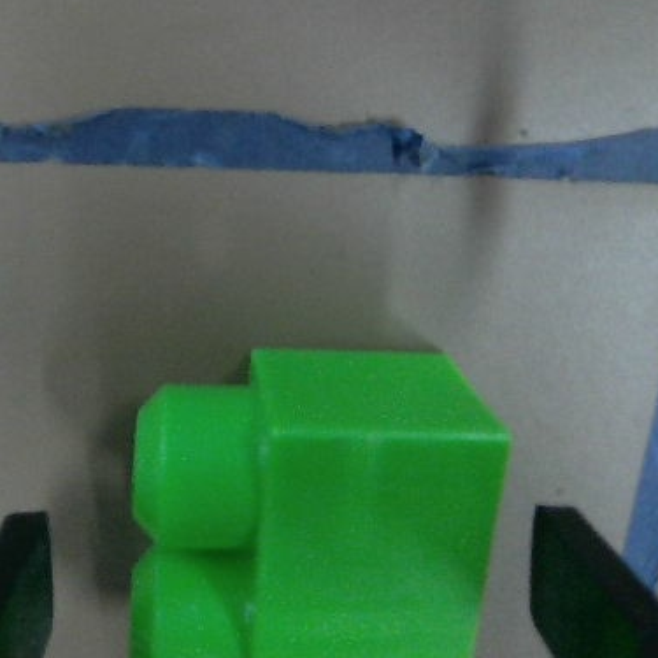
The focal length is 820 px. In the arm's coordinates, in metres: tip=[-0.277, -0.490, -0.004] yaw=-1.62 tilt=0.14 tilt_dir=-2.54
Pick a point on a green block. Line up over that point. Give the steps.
Green block: at (318, 500)
Where the gripper would land: (286, 530)
Offset right in the image ≈ 0.001 m
Offset up in the image ≈ 0.026 m
Image right, in the arm's axes = (cos(yaw), sin(yaw)) = (cos(-1.62), sin(-1.62)) = (-0.049, -0.999)
Image up, in the arm's axes = (-sin(yaw), cos(yaw)) = (0.999, -0.049)
Move = offset right × image right + offset up × image up = 0.001 × (-0.049, -0.999) + 0.026 × (0.999, -0.049) = (0.026, -0.002) m
Goal = tip + move = (-0.277, -0.490) + (0.026, -0.002) = (-0.251, -0.492) m
Length of the move = √(0.026² + (-0.002)²) = 0.026 m
Already lined up (within 0.02 m)? 0.026 ≥ 0.02, so no
